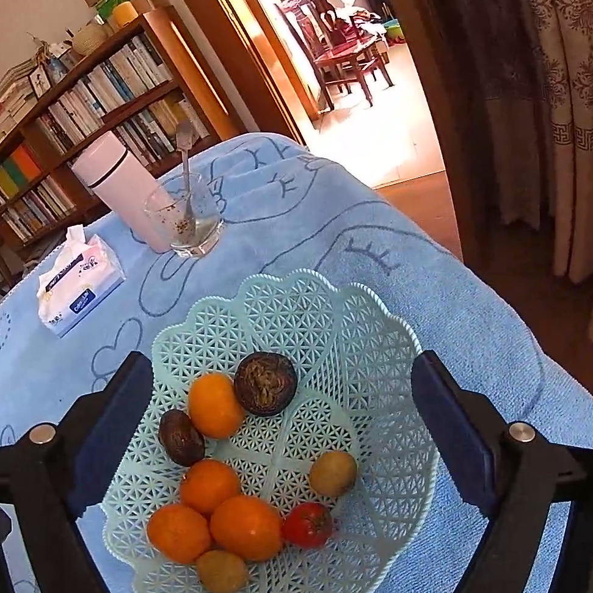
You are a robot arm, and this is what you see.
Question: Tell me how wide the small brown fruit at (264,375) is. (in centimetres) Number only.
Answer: 3.9

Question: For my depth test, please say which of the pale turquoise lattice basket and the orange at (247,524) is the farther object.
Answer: pale turquoise lattice basket

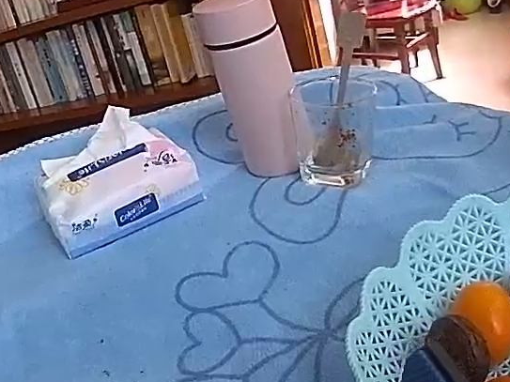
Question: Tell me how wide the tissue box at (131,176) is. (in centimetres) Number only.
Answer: 12.5

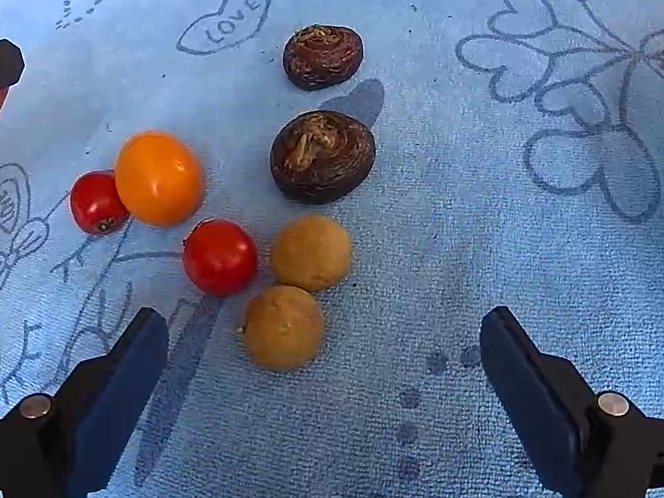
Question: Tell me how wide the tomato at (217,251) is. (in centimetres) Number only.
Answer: 2.8

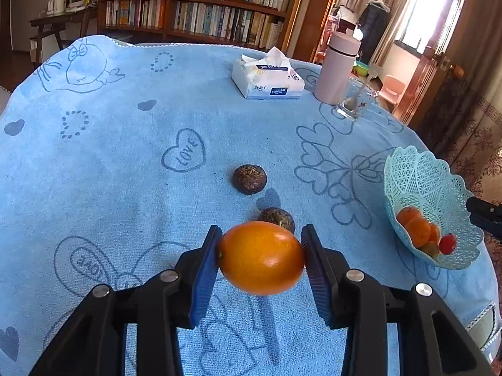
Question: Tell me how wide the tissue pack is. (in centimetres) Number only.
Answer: 13.0

